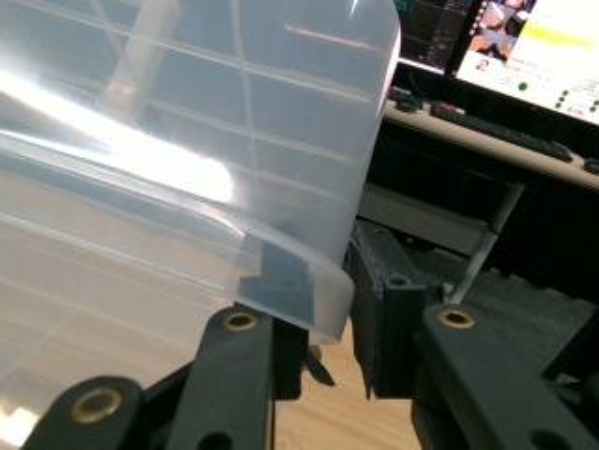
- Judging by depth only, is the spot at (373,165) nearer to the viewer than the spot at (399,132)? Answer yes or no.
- No
